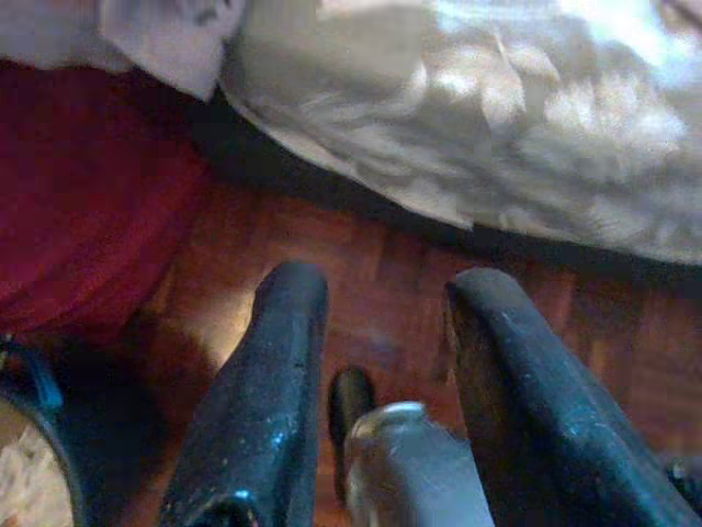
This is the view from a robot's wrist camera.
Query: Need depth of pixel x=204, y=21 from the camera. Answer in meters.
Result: Roughly 0.295 m
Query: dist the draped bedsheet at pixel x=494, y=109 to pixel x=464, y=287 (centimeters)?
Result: Roughly 28.0 cm
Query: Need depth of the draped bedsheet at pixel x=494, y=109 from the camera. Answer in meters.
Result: Roughly 0.333 m
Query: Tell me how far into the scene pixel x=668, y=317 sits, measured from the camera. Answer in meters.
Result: Roughly 0.733 m
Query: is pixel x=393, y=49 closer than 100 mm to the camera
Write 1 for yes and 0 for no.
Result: 0
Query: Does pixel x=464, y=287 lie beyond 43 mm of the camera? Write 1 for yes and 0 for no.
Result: 1
